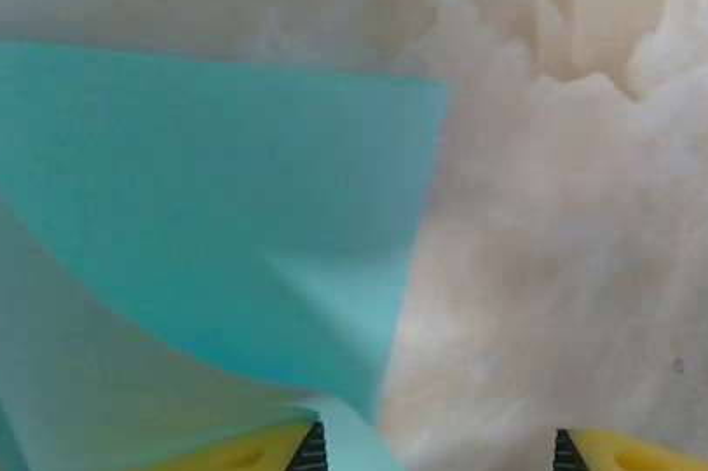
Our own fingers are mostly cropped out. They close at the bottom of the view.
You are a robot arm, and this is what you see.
1. Determine whether the gripper is lined up with the paper at (x=161, y=245) to a tolerance of 3 centimeters.
Nope.
2. How far past the fingertips, in the pointing direction, is the paper at (x=161, y=245), in centimeters?
0.6 centimeters.
